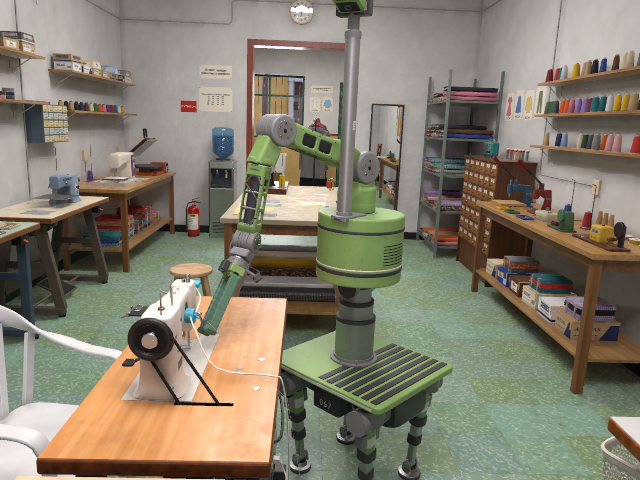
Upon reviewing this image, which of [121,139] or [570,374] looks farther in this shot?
[121,139]

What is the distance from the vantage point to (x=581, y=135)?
395.7 cm

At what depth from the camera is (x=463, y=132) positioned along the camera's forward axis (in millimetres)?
5895

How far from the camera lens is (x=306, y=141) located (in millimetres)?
1832

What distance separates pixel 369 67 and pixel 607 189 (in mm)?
3698

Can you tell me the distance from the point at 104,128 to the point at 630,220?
5.326m

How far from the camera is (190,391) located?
1390 mm

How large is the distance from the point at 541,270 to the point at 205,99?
4.430m

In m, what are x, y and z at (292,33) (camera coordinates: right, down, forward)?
(-0.339, -2.546, 6.519)

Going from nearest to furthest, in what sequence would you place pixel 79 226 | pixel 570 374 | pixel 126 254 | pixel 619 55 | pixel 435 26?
1. pixel 570 374
2. pixel 619 55
3. pixel 126 254
4. pixel 79 226
5. pixel 435 26

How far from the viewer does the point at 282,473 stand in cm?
216.3

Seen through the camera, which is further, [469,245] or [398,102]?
[398,102]

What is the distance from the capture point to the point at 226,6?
6.433 metres

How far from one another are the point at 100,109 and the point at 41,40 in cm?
103.6

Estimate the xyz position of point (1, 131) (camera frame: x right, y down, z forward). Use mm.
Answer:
(-2414, -822, 4008)

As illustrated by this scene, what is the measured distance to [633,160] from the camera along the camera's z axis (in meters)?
3.441

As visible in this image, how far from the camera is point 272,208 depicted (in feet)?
12.852

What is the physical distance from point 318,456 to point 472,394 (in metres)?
1.072

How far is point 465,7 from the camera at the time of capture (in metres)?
6.509

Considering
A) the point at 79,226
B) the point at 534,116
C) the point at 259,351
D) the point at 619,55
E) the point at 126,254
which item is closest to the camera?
the point at 259,351

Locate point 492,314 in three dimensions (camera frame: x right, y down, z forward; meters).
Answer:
(1.411, 0.609, 4.324)

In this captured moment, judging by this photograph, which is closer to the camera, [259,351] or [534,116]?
[259,351]

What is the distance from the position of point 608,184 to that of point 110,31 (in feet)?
17.965
